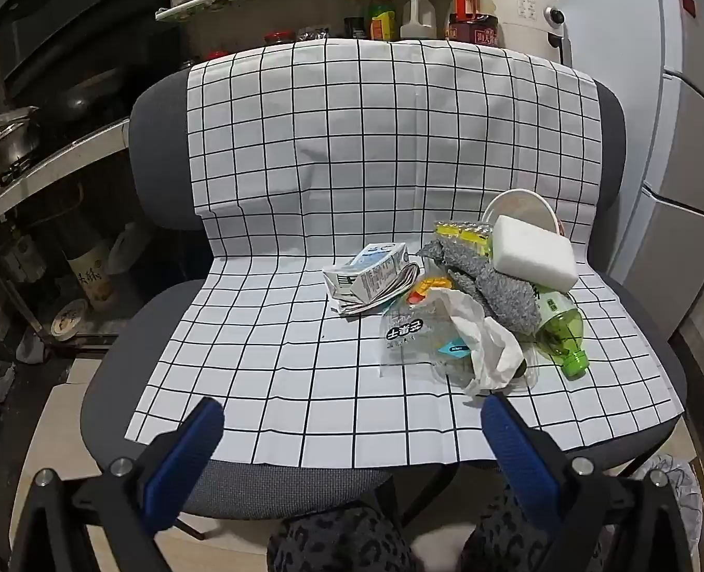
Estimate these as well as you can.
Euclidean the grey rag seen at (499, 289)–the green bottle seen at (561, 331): 3.9 in
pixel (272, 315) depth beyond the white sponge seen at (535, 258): 4.6 in
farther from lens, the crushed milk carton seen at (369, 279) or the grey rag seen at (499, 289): the crushed milk carton
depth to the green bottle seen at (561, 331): 12.5 in
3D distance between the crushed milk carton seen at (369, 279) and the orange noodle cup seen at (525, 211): 10.1 in
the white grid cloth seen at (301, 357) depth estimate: 13.9 in
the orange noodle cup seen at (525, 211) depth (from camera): 16.3 in
